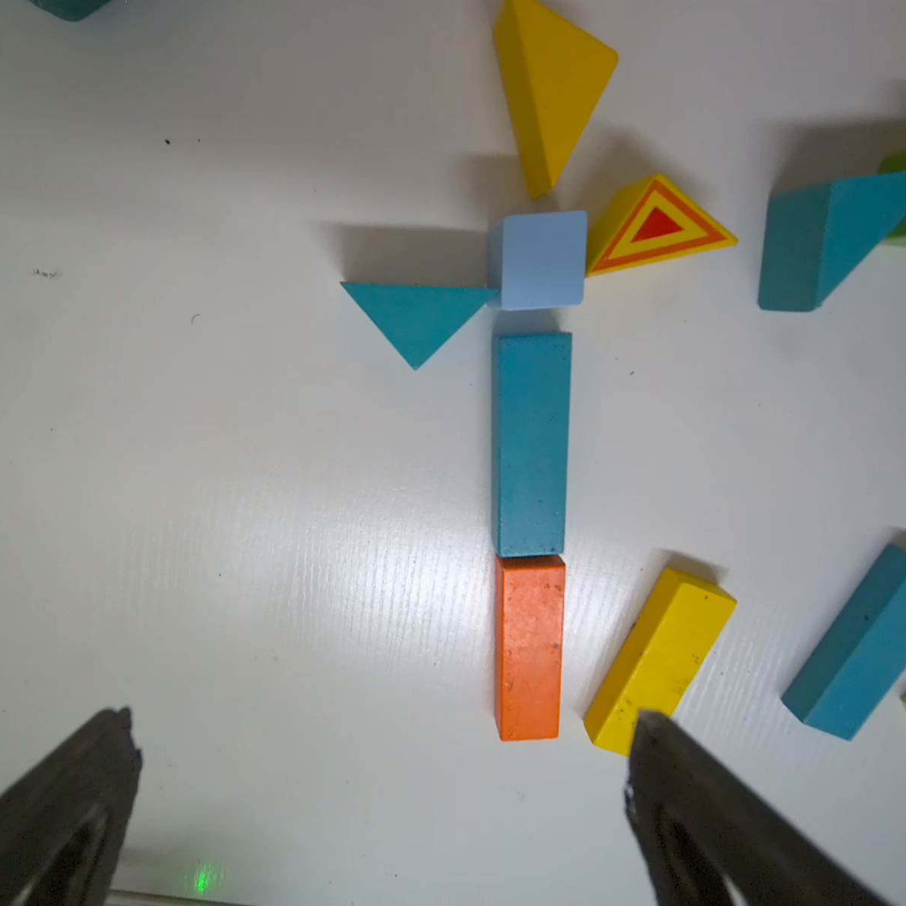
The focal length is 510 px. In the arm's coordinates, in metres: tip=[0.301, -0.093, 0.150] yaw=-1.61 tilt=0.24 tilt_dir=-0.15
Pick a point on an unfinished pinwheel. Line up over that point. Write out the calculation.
Unfinished pinwheel: pixel (541, 258)
Spot straight below the gripper: (375, 493)
Gap right in the image ~ 0.059 m
Gap up in the image ~ 0.091 m
Image right, in the arm's axes = (cos(yaw), sin(yaw)) = (cos(-1.61), sin(-1.61)) = (-0.039, -0.999)
Image up, in the arm's axes = (-sin(yaw), cos(yaw)) = (0.999, -0.039)
Move = gap right * image right + gap up * image up = 0.059 * (-0.039, -0.999) + 0.091 * (0.999, -0.039) = (0.089, -0.062) m
Target = tip + move = (0.301, -0.093) + (0.089, -0.062) = (0.390, -0.155) m
Distance to move = sqrt(0.089**2 + (-0.062)**2) = 0.108 m
Lined up before the move (within 0.02 m)? 0.108 >= 0.02, so no
